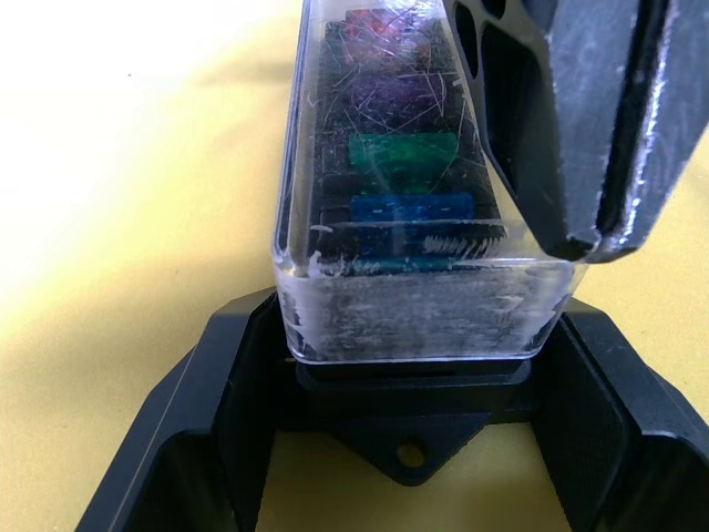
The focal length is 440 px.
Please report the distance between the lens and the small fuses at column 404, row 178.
6.7 centimeters

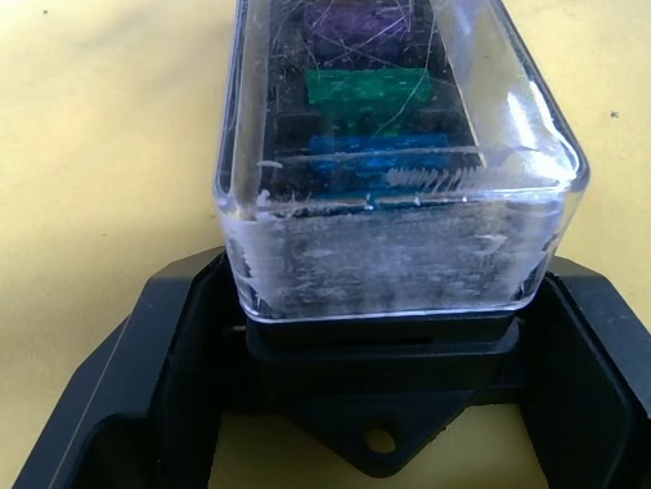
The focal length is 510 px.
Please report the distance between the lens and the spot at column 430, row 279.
6.5 centimeters

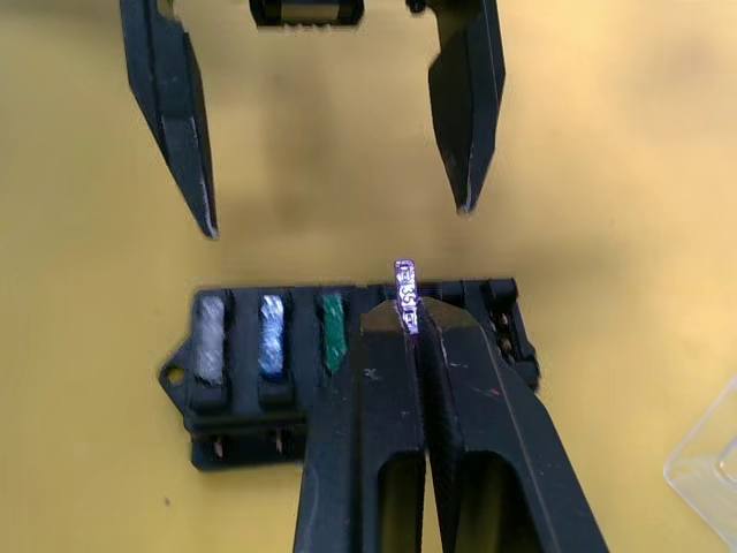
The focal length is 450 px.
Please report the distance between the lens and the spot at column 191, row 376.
12.4 centimeters

